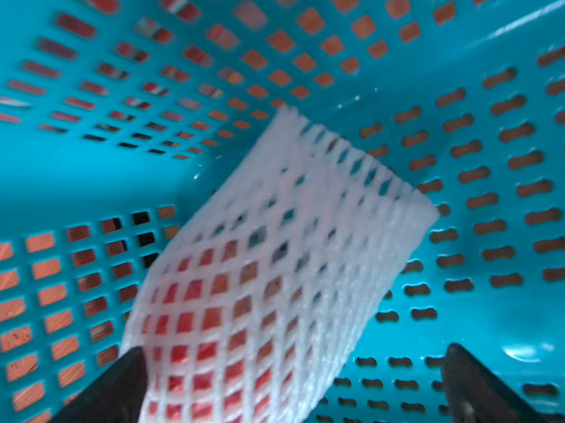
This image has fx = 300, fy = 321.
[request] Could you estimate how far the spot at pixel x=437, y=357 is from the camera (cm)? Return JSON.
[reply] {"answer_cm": 12.2}
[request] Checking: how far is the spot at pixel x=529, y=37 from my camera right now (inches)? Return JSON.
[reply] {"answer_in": 3.5}
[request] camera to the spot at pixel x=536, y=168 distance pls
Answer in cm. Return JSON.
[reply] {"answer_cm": 9.4}
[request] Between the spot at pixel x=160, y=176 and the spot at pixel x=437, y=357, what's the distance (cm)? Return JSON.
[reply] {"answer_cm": 15.2}
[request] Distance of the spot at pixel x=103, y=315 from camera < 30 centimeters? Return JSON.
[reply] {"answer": true}
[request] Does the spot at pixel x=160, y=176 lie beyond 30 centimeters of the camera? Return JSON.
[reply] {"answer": false}
